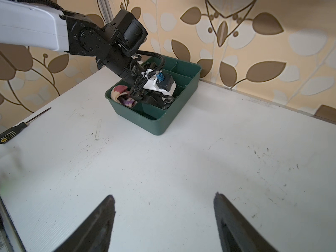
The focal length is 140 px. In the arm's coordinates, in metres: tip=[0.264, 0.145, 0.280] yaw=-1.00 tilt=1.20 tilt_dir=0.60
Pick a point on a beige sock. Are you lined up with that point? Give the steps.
Beige sock: pixel (114, 94)
Going straight down, the gripper lands at: (172, 239)
Gap right in the picture ≈ -0.172 m
Gap up in the picture ≈ 0.347 m
Picture right, in the arm's axes = (cos(yaw), sin(yaw)) = (cos(-1.00), sin(-1.00)) = (0.540, -0.841)
Picture up, in the arm's axes = (-sin(yaw), cos(yaw)) = (0.841, 0.540)
Move = gap right * picture right + gap up * picture up = -0.172 * (0.540, -0.841) + 0.347 * (0.841, 0.540) = (0.199, 0.332) m
New position = tip + move = (0.264, 0.145) + (0.199, 0.332) = (0.463, 0.477) m
Distance to move = sqrt(0.199^2 + 0.332^2) = 0.387 m
Lined up (within 0.02 m)? 0.387 >= 0.02, so no
